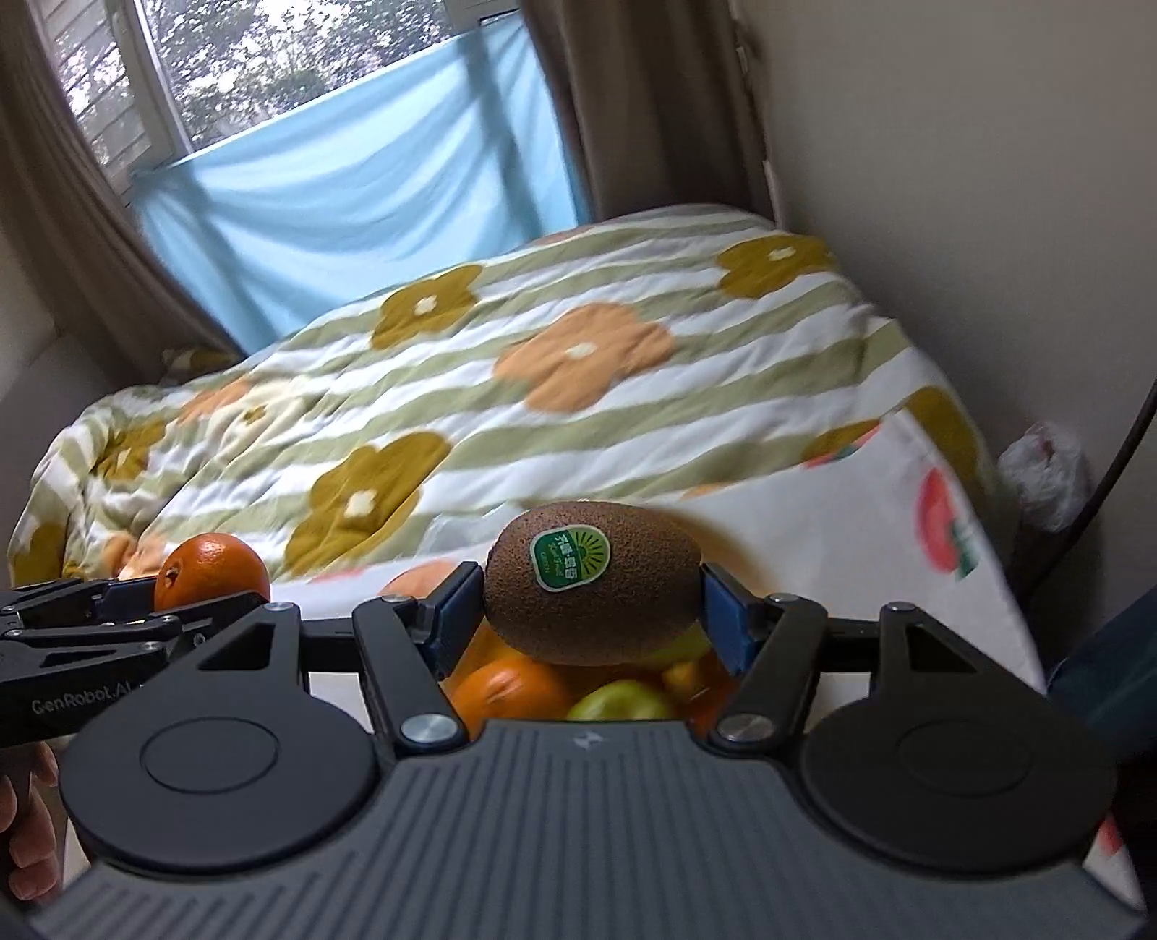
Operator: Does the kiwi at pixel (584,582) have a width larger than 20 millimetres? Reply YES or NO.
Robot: YES.
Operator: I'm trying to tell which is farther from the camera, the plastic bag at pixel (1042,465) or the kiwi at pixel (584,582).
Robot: The plastic bag.
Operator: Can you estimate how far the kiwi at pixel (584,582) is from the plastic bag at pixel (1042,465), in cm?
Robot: Roughly 77.0 centimetres.
